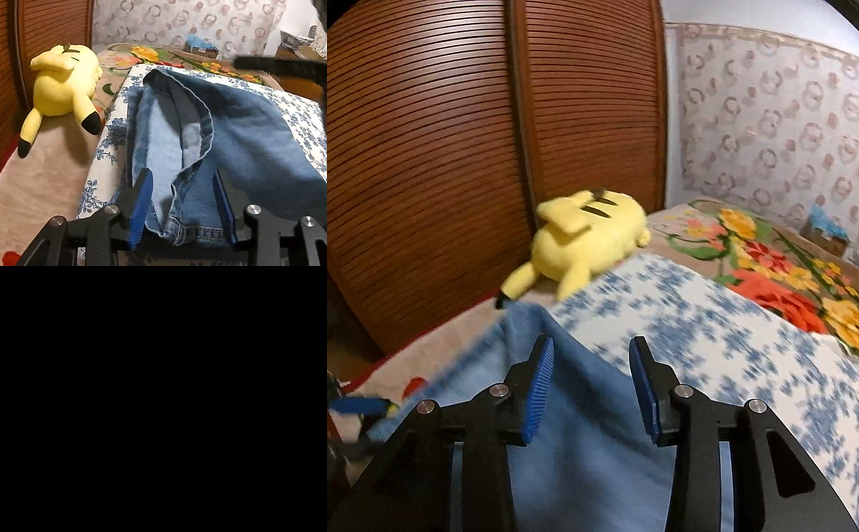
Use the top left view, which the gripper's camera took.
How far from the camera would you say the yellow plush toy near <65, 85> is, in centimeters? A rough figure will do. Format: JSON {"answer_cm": 49}
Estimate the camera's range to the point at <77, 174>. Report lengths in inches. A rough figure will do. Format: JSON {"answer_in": 18}
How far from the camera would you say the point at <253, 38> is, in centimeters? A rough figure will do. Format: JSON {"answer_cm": 182}
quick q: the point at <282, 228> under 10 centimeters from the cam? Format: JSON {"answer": true}
